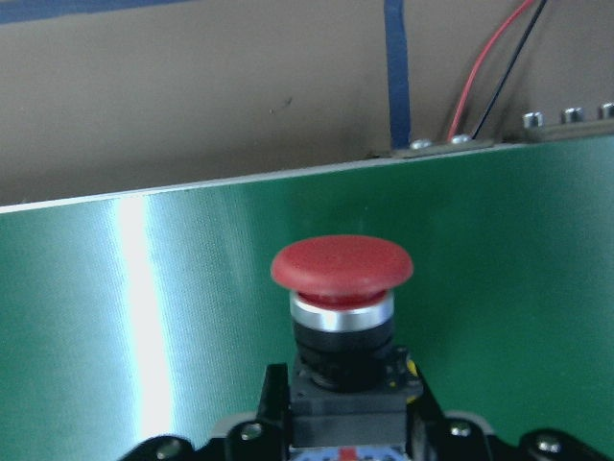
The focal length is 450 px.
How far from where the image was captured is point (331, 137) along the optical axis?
0.228 metres

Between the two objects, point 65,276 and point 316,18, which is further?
point 316,18

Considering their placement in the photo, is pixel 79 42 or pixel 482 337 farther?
pixel 79 42

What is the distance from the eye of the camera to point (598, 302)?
17.1cm

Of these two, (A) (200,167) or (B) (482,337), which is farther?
(A) (200,167)

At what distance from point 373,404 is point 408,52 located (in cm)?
16.7

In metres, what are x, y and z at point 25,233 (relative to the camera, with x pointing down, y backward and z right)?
(0.001, -0.170, -0.108)

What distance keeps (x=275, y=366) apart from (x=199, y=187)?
0.069m

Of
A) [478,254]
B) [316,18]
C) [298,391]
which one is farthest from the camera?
[316,18]

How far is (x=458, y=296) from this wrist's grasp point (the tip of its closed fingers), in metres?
0.057

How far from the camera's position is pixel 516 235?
166 millimetres

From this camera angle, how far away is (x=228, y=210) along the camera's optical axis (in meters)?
0.166

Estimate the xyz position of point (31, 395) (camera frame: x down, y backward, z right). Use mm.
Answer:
(68, -183, -114)

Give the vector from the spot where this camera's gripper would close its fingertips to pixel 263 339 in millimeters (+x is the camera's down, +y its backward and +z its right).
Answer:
(-15, -16, -30)

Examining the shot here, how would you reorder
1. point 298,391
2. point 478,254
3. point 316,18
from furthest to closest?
1. point 316,18
2. point 478,254
3. point 298,391

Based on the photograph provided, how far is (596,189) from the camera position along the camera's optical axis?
0.162 meters

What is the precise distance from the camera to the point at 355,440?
13.2 cm

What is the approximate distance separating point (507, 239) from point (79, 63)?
216mm

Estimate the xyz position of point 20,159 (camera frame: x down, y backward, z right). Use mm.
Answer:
(-37, -233, -151)

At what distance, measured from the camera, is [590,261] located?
0.550 ft

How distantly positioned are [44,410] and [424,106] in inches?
8.66

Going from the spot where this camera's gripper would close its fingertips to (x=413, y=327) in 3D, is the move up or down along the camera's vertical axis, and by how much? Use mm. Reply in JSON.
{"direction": "up", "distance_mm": 20}

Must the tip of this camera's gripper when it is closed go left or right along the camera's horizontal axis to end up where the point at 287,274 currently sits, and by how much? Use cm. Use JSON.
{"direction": "left", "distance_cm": 1.8}

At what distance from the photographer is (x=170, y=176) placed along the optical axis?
9.19 inches

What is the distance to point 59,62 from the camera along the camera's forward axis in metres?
0.223

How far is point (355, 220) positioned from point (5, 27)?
7.97 inches

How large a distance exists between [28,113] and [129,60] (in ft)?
0.198
